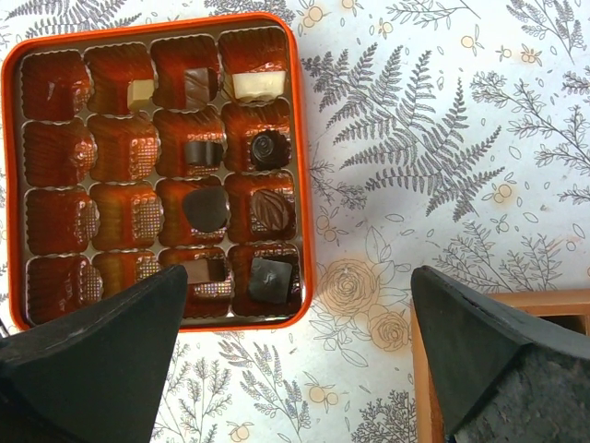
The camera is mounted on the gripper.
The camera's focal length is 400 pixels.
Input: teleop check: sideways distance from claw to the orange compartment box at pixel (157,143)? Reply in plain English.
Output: Approximately 9.1 centimeters to the left.
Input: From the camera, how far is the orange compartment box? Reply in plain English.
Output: Estimated at 25.4 centimeters.
